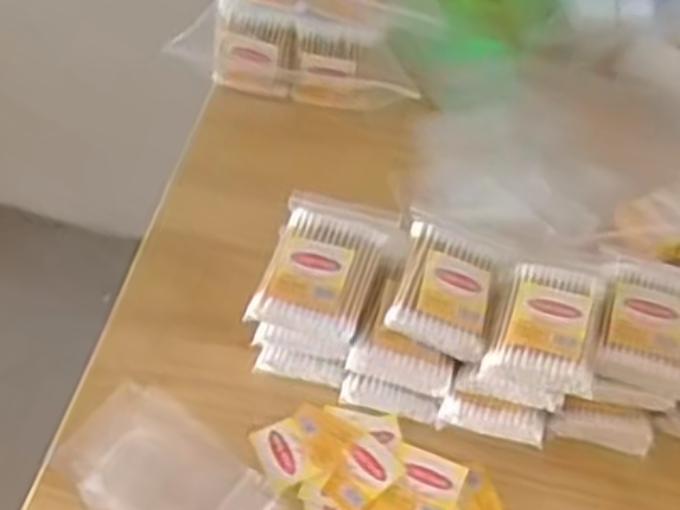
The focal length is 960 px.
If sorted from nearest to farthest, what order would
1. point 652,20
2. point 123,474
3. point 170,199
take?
point 123,474 → point 170,199 → point 652,20

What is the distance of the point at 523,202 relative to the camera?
2.072 feet

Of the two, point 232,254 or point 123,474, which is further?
point 232,254

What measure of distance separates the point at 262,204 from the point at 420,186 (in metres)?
0.109

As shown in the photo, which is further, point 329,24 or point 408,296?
point 329,24

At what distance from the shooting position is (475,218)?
0.637 m

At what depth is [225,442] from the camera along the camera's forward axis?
542mm

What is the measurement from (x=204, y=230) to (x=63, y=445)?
0.178 meters

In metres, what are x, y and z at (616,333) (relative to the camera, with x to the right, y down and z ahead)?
(0.151, 0.043, 0.528)

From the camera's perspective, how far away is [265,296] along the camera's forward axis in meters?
0.524

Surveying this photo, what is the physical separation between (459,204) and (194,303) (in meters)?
0.189

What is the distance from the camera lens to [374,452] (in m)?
0.536

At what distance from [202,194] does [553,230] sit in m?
0.234

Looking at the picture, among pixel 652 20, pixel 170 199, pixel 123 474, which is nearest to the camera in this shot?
pixel 123 474

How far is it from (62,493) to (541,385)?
0.847 feet

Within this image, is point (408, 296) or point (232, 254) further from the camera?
point (232, 254)

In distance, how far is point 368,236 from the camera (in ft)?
1.804

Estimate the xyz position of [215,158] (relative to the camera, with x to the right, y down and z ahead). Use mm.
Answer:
(-86, -67, 663)

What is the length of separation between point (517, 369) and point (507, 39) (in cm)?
34.8

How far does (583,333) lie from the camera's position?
1.681ft

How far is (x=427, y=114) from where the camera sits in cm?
71.2

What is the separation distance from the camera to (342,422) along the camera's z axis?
55.3 cm

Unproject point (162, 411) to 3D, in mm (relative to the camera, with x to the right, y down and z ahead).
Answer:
(-102, 90, 547)
